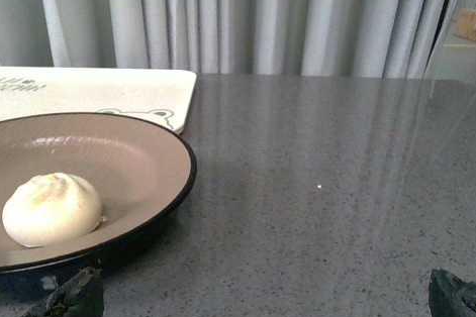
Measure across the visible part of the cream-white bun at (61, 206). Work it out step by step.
Actual size ≈ 5.9 cm
Opposite edges: (2, 219), (99, 198)
Apparent size = √((99 − 2)² + (219 − 198)²) = 99 px
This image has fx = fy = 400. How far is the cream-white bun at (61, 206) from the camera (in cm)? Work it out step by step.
Distance = focal length × actual size ÷ apparent size = 400 × 5.9 ÷ 99 = 23.8 cm
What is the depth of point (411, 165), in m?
0.415
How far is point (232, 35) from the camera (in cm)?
69.1
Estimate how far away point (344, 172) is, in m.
0.399
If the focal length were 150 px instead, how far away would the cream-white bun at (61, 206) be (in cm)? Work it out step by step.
Distance = focal length × actual size ÷ apparent size = 150 × 5.9 ÷ 99 = 8.9 cm
